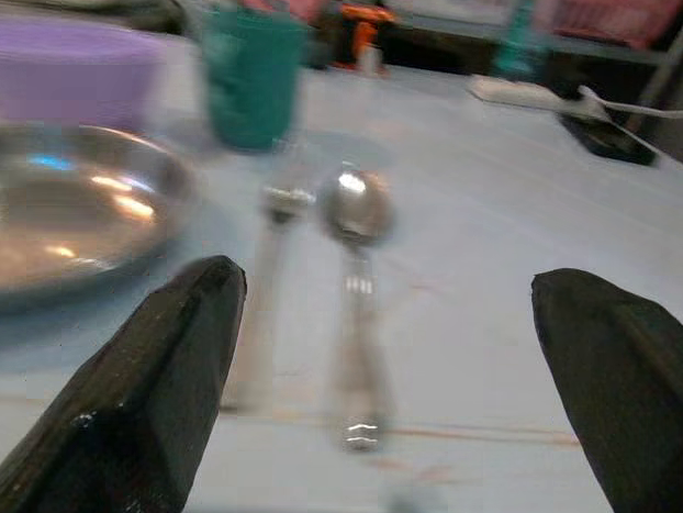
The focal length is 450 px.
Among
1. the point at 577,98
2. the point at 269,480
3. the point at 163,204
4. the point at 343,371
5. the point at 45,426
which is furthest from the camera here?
the point at 577,98

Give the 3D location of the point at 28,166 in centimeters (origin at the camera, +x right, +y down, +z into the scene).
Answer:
(-17.4, -5.0, 24.7)

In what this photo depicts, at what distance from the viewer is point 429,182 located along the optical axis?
1.197 ft

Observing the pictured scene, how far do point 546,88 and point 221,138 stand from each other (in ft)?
1.927

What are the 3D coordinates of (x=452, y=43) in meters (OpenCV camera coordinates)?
(0.197, -0.376, 0.781)

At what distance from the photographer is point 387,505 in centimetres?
14.1

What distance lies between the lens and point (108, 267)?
0.181m

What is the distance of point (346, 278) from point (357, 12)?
22.46 inches

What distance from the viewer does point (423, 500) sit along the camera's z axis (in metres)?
0.144

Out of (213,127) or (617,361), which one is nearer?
(617,361)

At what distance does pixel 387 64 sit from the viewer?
0.754m

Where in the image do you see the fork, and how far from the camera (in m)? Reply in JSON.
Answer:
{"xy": [266, 292], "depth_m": 0.214}

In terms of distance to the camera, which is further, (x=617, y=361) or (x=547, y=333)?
(x=547, y=333)

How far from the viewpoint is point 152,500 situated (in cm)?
6.2

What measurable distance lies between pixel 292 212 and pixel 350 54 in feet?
1.579

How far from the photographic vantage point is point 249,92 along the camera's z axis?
0.305 meters

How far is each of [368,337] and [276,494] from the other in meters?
0.081

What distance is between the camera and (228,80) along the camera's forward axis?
0.987 ft
